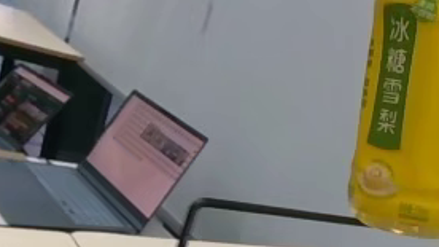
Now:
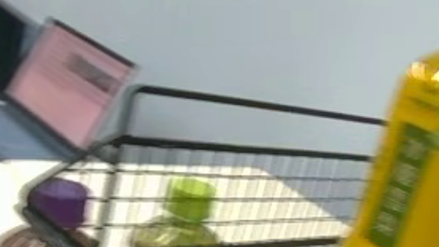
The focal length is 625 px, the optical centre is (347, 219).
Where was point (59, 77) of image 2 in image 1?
[135, 147]
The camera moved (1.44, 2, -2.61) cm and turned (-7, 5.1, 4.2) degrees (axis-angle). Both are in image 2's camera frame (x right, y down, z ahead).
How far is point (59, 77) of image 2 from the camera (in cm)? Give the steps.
Same point in image 1: (135, 147)
Lens distortion: small
Without the rotation = (135, 147) rotated by (7, -5.1, -4.2) degrees = (58, 83)
Shift in y = 83 − 77 = 6 px, too small to triangulate
Estimated depth ≈ 109.0 cm
